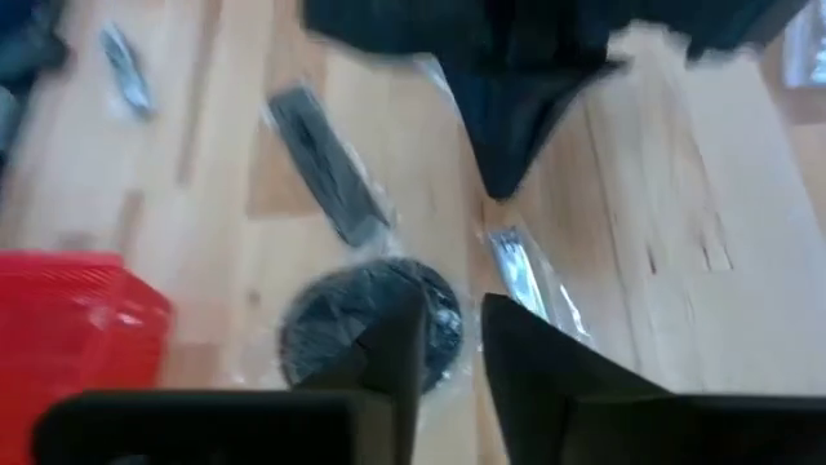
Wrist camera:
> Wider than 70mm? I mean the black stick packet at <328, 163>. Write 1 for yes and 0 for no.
0
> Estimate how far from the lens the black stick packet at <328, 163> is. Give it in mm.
Depth: 259mm.
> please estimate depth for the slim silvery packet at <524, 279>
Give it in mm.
Around 219mm.
